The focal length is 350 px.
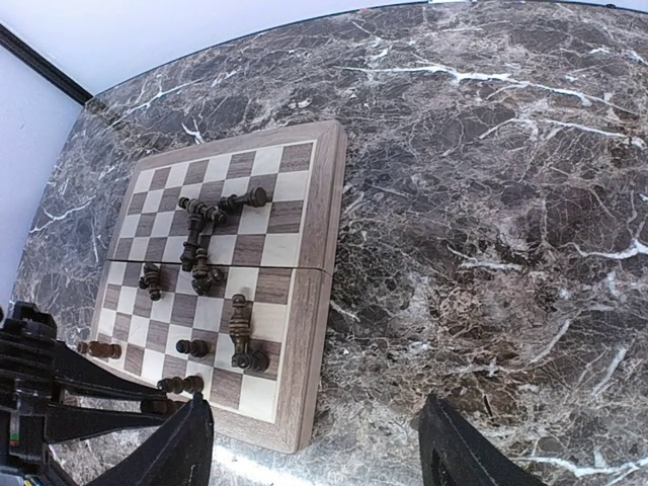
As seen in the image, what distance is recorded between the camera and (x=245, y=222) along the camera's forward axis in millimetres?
306

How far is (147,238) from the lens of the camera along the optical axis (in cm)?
35.5

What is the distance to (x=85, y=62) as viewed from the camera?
0.594 meters

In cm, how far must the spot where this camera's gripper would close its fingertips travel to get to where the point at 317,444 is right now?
18.0

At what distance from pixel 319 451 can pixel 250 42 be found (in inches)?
20.77

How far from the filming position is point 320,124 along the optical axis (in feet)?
1.029

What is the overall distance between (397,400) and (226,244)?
19.5 centimetres

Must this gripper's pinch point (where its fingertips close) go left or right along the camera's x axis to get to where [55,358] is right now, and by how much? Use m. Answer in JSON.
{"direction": "left", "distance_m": 0.143}

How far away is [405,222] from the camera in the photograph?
0.275m

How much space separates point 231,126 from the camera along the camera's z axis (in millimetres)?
401

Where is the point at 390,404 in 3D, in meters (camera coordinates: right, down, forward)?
(0.056, 0.117, 0.231)

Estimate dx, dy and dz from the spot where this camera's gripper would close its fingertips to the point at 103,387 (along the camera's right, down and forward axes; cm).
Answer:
(-12.0, 3.0, 6.8)

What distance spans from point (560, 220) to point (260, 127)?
0.318 metres

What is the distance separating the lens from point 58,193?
1.874 feet

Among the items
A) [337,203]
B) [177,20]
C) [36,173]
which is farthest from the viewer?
[36,173]

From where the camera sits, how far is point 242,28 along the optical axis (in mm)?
492

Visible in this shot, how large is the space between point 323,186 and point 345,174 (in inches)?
1.48

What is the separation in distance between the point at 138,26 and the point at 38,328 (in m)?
0.591

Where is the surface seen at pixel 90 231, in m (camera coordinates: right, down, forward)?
(-0.346, -0.019, 0.462)

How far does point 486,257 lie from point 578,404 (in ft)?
0.434

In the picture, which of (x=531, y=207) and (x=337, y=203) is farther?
(x=337, y=203)

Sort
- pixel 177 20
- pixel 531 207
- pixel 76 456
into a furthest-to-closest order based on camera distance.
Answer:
pixel 177 20 > pixel 76 456 > pixel 531 207

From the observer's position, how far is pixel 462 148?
276 mm

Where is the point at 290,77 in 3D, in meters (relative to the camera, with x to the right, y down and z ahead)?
(-0.029, -0.204, 0.392)

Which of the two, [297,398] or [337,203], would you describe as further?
[337,203]

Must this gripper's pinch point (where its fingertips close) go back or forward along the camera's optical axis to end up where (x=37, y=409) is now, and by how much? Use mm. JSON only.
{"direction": "forward", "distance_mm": 34}

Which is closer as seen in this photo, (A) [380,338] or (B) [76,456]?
(A) [380,338]
